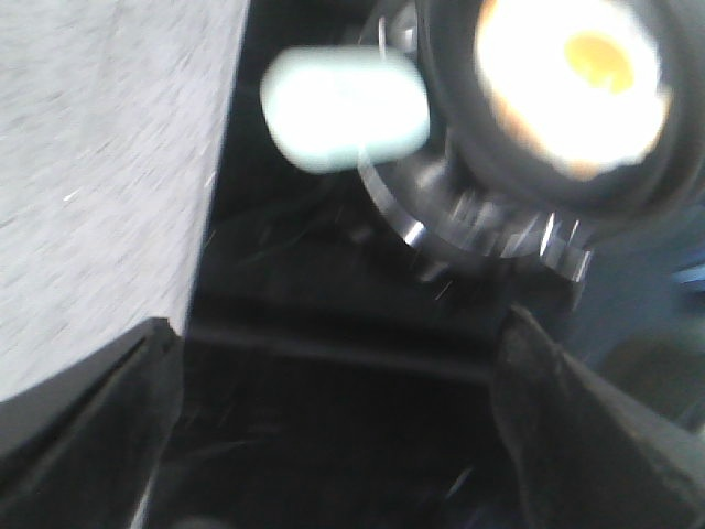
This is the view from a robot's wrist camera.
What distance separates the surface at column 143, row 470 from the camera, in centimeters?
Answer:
About 9 cm.
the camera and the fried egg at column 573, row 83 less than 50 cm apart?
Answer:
Yes.
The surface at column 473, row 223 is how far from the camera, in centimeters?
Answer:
About 29 cm.
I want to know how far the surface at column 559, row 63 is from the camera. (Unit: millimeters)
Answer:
About 265 mm.
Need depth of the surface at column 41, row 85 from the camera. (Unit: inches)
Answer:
About 10 in.
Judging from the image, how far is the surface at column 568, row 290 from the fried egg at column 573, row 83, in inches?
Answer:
About 5 in.
